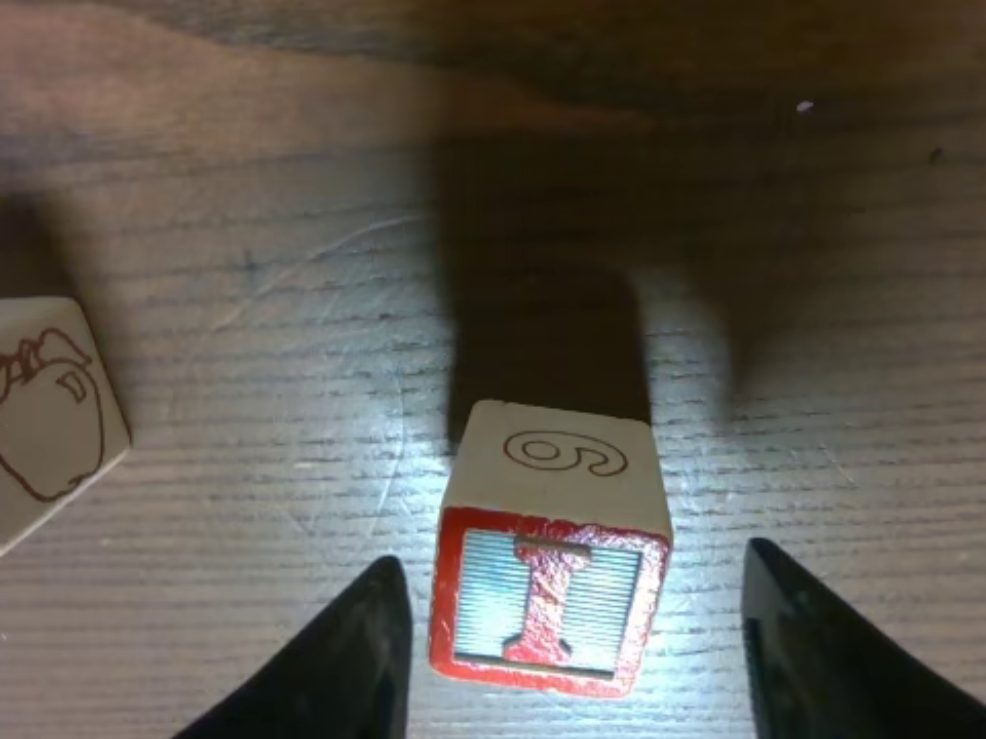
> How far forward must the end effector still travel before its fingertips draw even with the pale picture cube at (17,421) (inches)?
0.3 in from the fingertips.
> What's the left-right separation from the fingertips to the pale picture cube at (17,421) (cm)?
From here, 7.6 cm left.
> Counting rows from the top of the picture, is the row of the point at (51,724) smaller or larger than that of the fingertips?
The row number is larger for the point at (51,724).
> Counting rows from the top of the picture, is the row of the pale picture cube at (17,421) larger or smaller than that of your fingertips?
The row number is smaller for the pale picture cube at (17,421).
